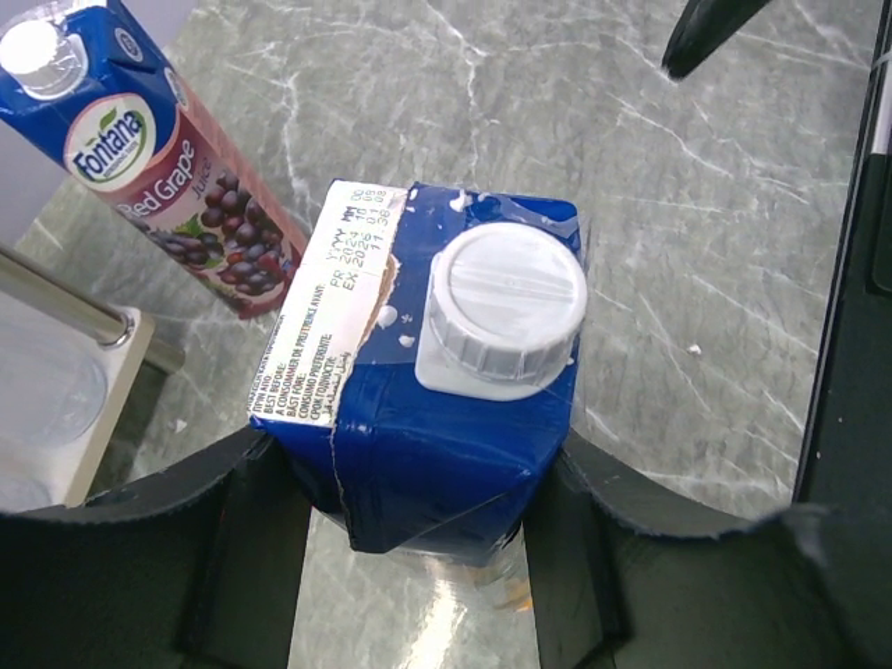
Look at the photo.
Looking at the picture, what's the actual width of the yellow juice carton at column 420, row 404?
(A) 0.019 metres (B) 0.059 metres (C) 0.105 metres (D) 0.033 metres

(B)

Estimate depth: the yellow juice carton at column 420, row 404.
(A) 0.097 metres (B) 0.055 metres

(A)

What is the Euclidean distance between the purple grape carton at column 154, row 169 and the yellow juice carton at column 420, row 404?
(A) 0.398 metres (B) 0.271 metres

(B)

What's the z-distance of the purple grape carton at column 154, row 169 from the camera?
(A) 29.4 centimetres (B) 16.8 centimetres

(A)

